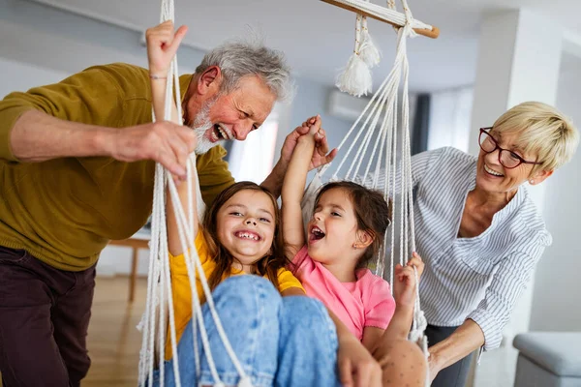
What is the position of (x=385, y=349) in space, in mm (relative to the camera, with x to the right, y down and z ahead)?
(210, 344, 1194)

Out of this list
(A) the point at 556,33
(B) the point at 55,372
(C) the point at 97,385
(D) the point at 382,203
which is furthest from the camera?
(A) the point at 556,33

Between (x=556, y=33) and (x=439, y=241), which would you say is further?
(x=556, y=33)

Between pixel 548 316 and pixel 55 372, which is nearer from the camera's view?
pixel 55 372

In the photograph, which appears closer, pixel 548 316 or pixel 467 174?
pixel 467 174

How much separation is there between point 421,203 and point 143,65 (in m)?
4.25

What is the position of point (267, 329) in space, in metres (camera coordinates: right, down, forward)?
(-0.04, 0.26, 1.04)

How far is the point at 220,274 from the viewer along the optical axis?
4.54 feet

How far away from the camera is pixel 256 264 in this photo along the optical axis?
1.49m

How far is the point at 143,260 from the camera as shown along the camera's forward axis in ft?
19.1

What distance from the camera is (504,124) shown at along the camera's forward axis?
1572mm

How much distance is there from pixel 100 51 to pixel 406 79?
4299mm

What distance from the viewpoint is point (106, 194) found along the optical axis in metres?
1.42

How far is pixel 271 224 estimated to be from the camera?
4.92ft

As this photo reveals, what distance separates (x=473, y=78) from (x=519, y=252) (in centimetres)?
422

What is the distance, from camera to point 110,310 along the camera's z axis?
3.98 metres

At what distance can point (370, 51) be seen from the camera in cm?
168

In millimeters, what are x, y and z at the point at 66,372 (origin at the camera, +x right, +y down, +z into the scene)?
(-567, 454, 1374)

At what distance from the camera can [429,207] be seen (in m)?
1.77

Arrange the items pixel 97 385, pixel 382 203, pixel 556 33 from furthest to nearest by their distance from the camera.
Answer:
1. pixel 556 33
2. pixel 97 385
3. pixel 382 203

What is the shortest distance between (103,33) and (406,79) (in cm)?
439

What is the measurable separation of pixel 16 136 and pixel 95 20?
15.2 ft

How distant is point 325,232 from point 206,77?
1.81ft
